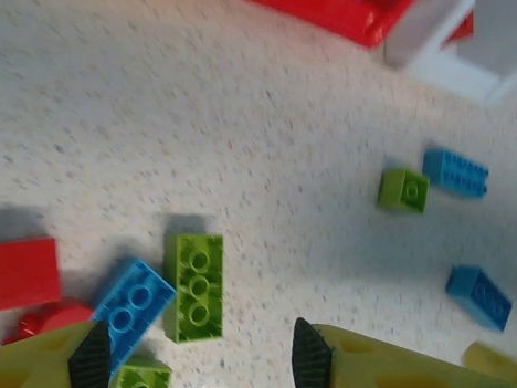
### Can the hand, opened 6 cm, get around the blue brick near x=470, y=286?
Yes.

